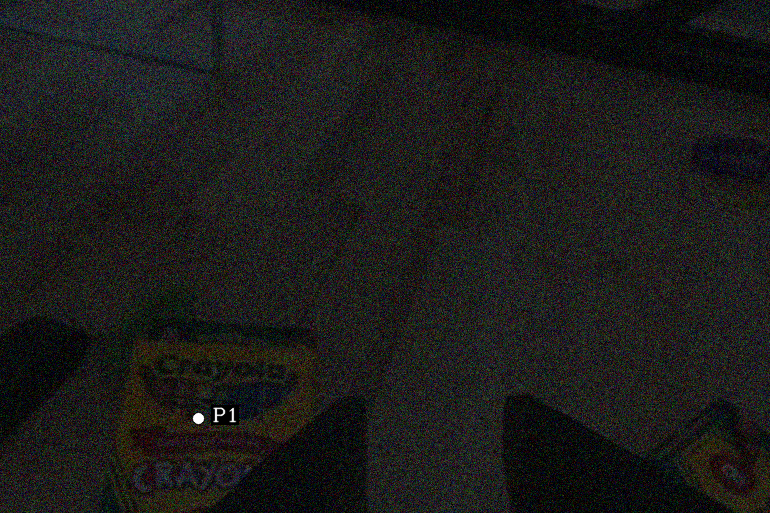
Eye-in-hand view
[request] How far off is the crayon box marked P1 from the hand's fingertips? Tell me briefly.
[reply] Approximately 16.5 cm.
